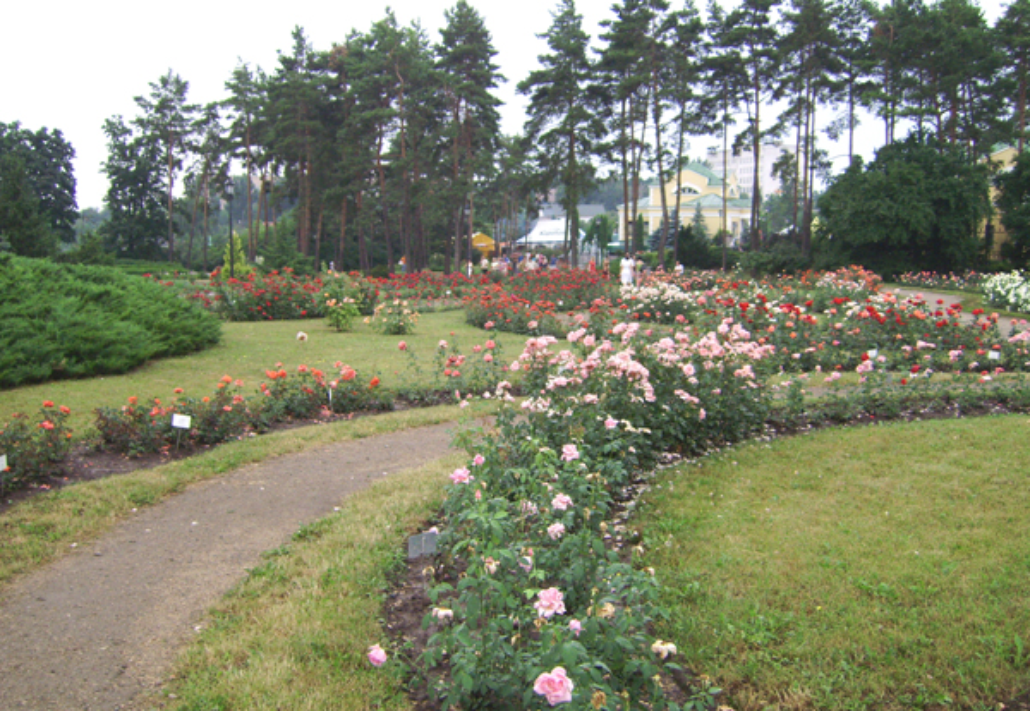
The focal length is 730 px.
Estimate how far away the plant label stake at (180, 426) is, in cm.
547.3
